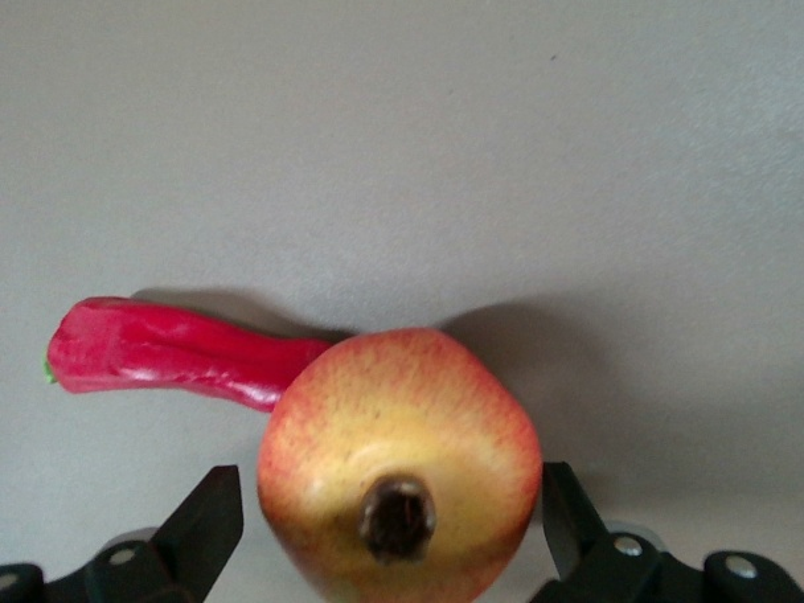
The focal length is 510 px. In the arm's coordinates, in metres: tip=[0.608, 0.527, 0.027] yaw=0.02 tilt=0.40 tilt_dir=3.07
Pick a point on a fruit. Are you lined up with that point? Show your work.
Fruit: at (398, 431)
Where the gripper would land: (392, 474)
Offset right in the picture ≈ 0.023 m
Offset up in the picture ≈ 0.032 m
Picture right, in the arm's axes = (cos(yaw), sin(yaw)) = (cos(0.02), sin(0.02)) = (1.000, 0.020)
Picture up, in the arm's axes = (-sin(yaw), cos(yaw)) = (-0.020, 1.000)
Move = offset right × picture right + offset up × picture up = 0.023 × (1.000, 0.020) + 0.032 × (-0.020, 1.000) = (0.022, 0.032) m
Target = tip + move = (0.608, 0.527) + (0.022, 0.032) = (0.630, 0.559) m
Length of the move = √(0.022² + 0.032²) = 0.039 m
Lined up (within 0.02 m)? 0.039 ≥ 0.02, so no
